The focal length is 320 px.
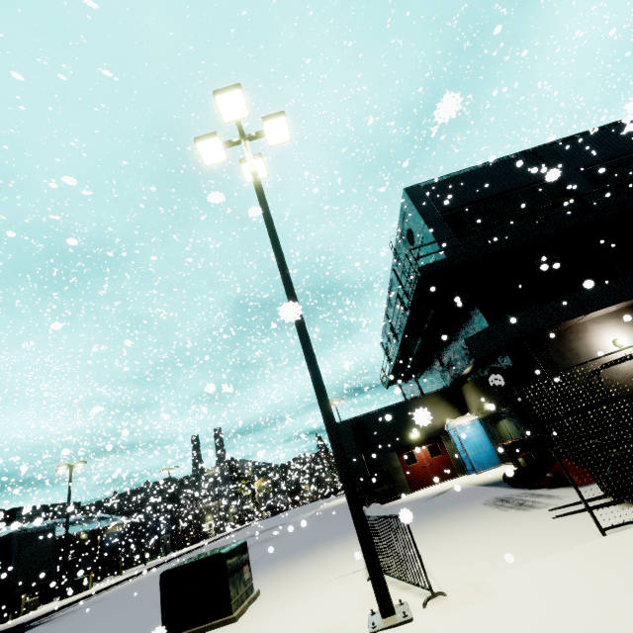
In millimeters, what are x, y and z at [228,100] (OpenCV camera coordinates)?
(-2044, -5046, 7391)

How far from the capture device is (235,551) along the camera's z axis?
662cm

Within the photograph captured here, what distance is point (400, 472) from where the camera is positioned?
63.1ft

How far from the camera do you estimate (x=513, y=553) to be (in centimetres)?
498

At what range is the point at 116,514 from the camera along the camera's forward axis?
4938 centimetres

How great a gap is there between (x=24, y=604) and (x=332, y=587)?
34711 mm

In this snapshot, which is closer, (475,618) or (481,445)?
(475,618)

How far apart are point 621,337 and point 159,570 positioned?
34.6 metres

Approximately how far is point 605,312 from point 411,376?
16475 millimetres

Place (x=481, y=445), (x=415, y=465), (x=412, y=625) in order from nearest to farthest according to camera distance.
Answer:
(x=412, y=625), (x=481, y=445), (x=415, y=465)

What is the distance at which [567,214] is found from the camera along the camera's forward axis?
16.5 metres

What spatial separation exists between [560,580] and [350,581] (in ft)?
12.0

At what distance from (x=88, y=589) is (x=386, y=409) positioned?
28632 mm

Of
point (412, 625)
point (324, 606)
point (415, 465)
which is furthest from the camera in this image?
point (415, 465)

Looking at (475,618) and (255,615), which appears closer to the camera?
(475,618)

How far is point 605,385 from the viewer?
12.7 meters

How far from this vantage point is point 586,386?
1277 cm

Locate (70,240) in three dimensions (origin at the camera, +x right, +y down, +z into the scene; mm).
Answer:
(-4574, -1408, 5891)

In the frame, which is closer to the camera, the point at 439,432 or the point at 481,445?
the point at 481,445

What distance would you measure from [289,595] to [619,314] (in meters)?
16.8

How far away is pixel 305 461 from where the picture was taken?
75.8 m

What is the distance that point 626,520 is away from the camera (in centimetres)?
479

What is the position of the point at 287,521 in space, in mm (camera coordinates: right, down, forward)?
(-2973, 20912, 32250)
